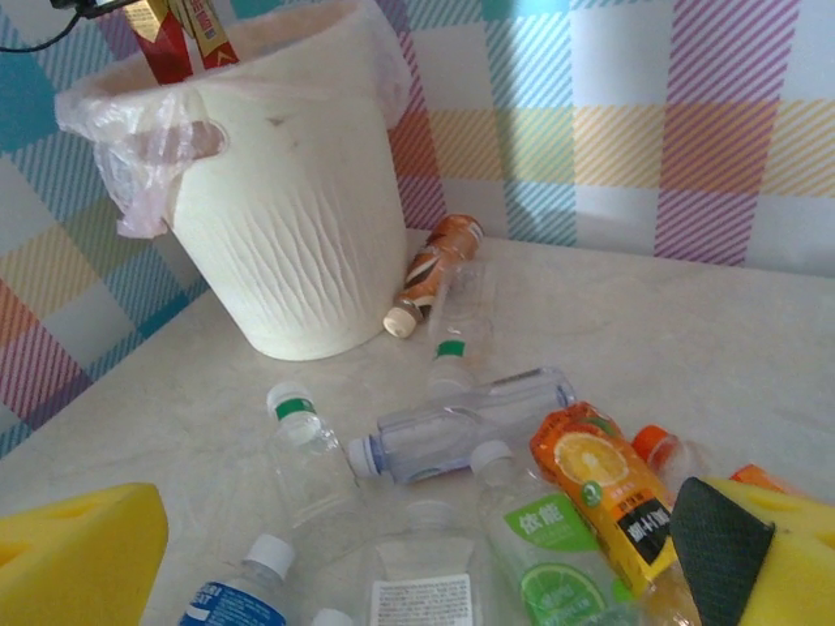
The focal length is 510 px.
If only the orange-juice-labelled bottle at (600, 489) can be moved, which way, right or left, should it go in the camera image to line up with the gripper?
Left
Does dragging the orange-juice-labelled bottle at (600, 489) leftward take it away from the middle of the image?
No
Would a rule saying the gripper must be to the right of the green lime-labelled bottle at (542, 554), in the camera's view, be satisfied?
No
